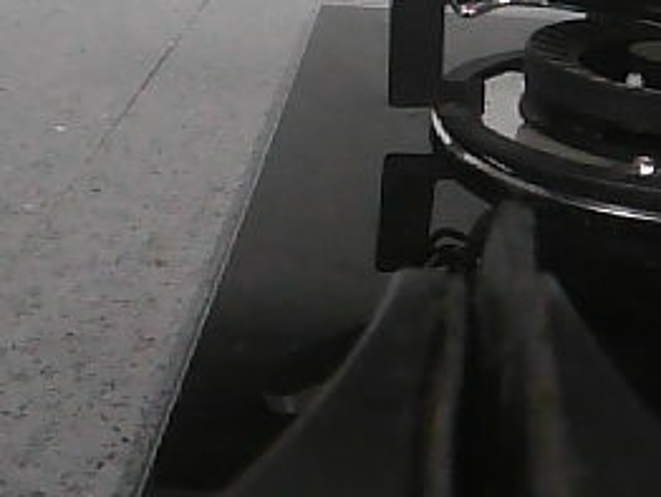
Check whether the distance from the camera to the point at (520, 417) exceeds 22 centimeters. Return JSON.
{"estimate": false}

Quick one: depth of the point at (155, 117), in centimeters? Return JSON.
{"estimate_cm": 48.9}

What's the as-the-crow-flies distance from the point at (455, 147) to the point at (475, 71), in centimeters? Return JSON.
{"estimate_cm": 5.8}

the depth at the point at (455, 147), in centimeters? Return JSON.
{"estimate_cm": 43.9}

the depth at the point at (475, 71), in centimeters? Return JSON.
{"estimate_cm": 48.4}

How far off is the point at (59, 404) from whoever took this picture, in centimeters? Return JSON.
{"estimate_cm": 30.9}

